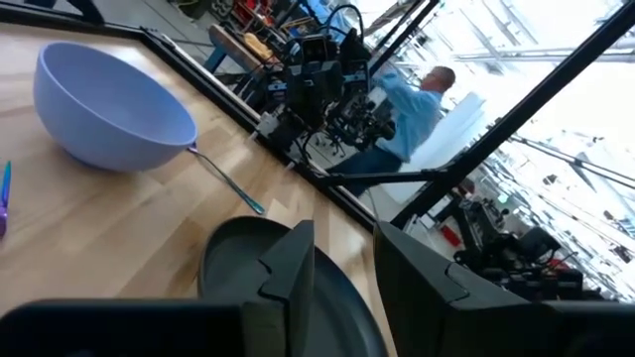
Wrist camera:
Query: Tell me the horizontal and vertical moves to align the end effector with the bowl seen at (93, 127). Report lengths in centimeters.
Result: 19.8 left, then 0.7 up
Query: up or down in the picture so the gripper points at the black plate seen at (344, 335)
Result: down
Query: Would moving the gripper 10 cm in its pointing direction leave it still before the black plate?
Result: yes
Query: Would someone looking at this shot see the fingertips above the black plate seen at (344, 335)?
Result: yes
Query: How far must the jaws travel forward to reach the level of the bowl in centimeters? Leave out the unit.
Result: 16.6
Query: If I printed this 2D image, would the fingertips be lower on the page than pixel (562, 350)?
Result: no
